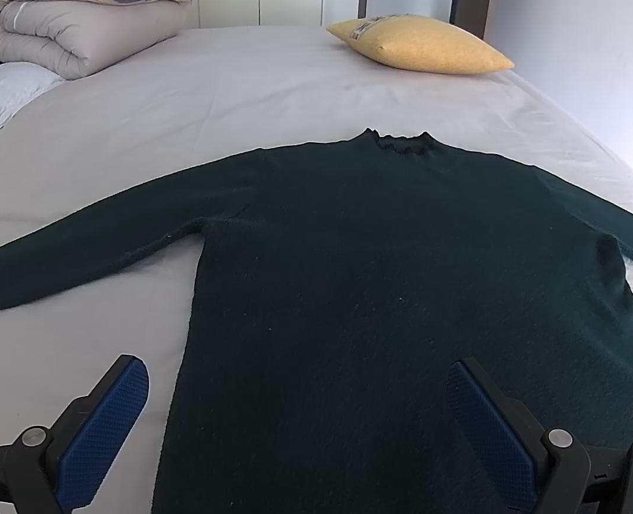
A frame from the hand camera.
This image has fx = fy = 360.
Query: Which of pixel 243,23 or pixel 206,246 is the shorter distance from the camera?
Result: pixel 206,246
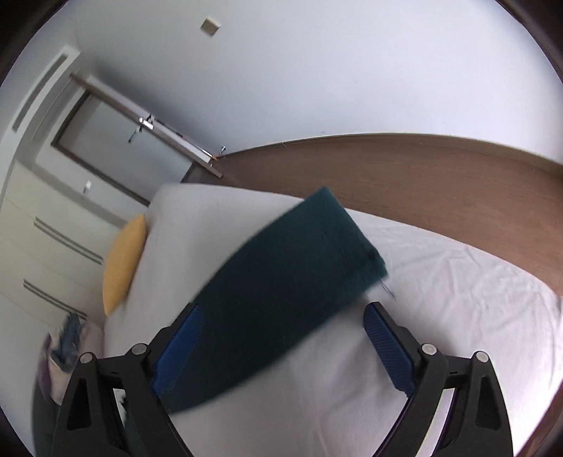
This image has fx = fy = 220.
Query: Which of pixel 99,281 or pixel 436,278 is the shorter distance from the camera?
Result: pixel 436,278
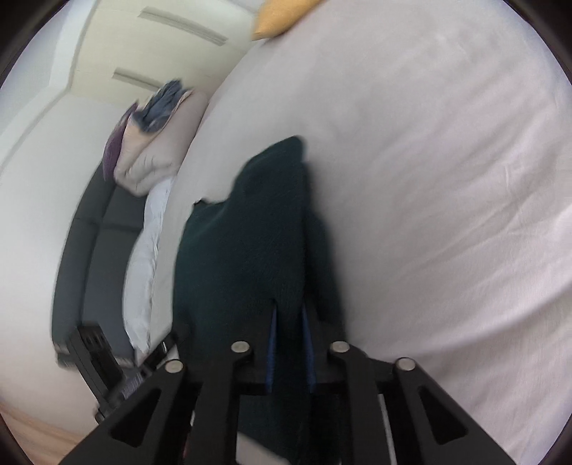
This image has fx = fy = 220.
Query: Which of pixel 444,295 or pixel 198,155 is the shorter distance from the camera?
Result: pixel 444,295
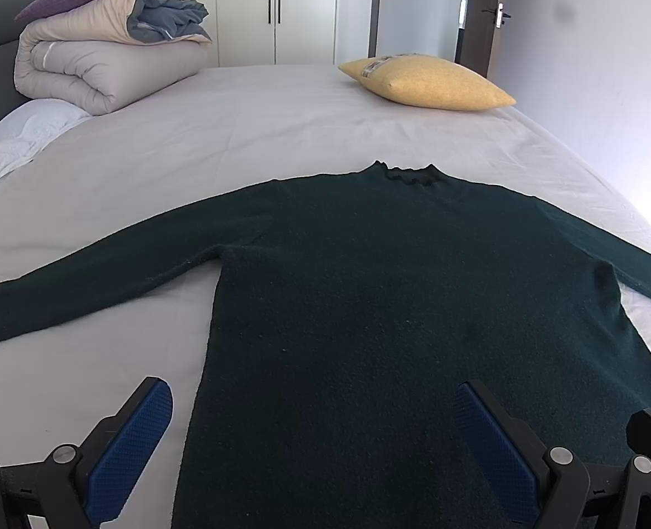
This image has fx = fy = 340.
Query: Which of pixel 396,455 or pixel 224,274 is the shorter distance from the camera?
Result: pixel 396,455
